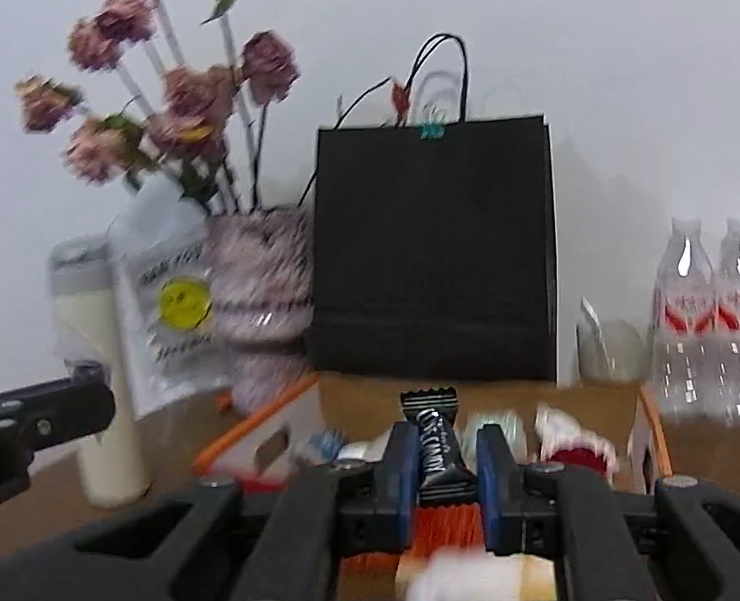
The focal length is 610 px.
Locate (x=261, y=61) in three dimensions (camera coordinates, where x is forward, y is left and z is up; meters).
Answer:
(0.565, 0.111, 0.233)

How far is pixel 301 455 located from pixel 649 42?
1.841 feet

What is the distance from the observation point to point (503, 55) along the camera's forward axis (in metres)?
0.639

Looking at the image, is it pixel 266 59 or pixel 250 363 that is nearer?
pixel 266 59

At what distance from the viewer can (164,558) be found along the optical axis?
0.068 meters

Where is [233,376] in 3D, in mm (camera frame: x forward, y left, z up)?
(739, 170, -93)

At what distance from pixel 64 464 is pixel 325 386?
300 millimetres

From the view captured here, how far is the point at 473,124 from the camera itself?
57.5 cm

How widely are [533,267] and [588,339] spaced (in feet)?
0.476

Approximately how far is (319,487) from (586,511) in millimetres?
40

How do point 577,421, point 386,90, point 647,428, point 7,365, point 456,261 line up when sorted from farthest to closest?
point 7,365 > point 386,90 > point 456,261 > point 577,421 > point 647,428

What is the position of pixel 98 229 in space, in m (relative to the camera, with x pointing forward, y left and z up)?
(0.922, 0.444, 0.112)

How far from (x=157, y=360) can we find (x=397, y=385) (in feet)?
1.272

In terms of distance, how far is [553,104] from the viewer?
0.630 metres

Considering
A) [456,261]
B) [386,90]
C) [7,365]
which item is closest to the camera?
[456,261]

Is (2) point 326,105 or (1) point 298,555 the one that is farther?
(2) point 326,105

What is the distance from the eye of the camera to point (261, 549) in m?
0.073

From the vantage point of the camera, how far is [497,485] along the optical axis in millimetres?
101

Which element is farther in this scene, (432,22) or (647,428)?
(432,22)

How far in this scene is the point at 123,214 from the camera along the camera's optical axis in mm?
879

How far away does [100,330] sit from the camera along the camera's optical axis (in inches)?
19.05

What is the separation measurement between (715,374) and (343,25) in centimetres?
59.9

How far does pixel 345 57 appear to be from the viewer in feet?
2.331
